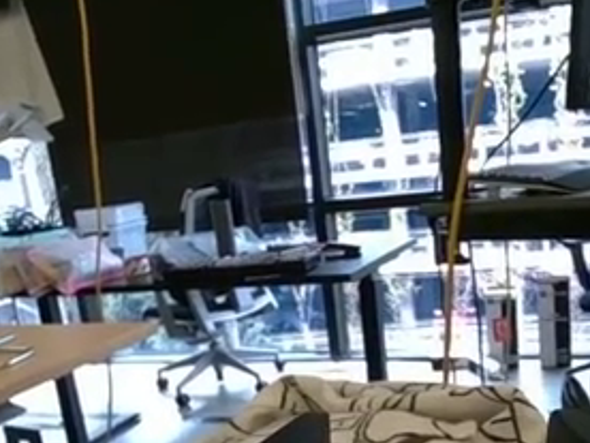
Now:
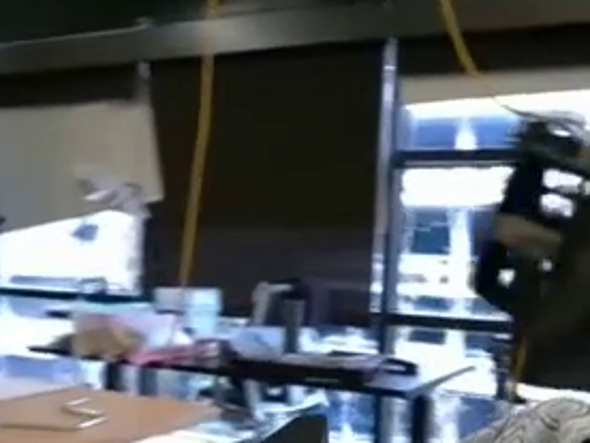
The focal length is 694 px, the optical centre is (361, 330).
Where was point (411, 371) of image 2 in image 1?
[353, 254]
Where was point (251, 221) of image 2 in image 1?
[163, 126]
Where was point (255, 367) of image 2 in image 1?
[192, 276]
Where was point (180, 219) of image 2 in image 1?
[85, 135]
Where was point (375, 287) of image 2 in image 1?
[306, 176]
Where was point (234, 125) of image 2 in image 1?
[124, 22]
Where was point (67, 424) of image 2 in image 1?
out of view
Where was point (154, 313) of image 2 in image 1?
[77, 238]
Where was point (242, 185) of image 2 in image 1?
[146, 88]
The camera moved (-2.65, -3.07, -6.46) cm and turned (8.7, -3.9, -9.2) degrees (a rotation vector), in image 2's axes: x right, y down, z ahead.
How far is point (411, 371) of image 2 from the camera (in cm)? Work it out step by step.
Same point in image 1: (353, 254)
Lens distortion: small
Corrected for the turn = (353, 254) rotated by (-8.7, 3.9, 9.2) degrees = (404, 363)
Parallax in y = 363 − 371 = -8 px, too small to triangulate
Depth by eye ≈ 244.3 cm
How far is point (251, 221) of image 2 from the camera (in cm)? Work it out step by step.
Same point in image 1: (163, 126)
Lens distortion: small
Corrected for the turn = (163, 126) rotated by (-8.7, 3.9, 9.2) degrees = (244, 215)
Parallax in x = 244 − 251 = -7 px, too small to triangulate
Depth by eye ≈ 363.8 cm
